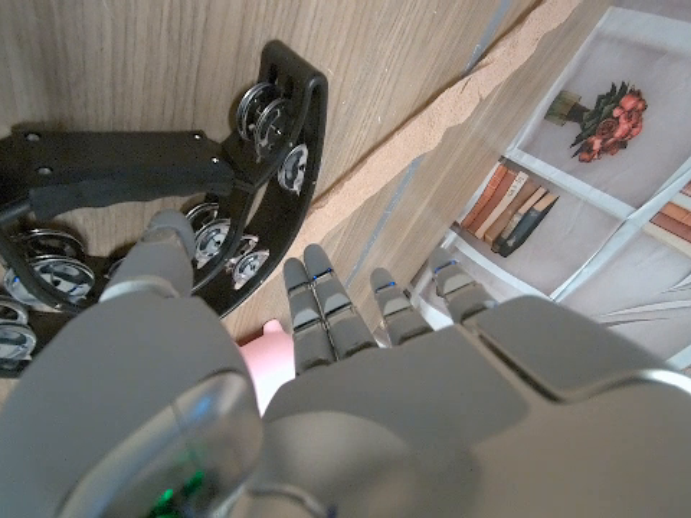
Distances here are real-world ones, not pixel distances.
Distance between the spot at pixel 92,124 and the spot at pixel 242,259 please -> 12.7 centimeters.
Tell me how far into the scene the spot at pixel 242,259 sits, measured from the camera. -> 25.4 centimeters.
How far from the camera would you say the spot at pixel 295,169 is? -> 22.3 centimeters.
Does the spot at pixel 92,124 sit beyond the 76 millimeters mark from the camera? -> Yes.
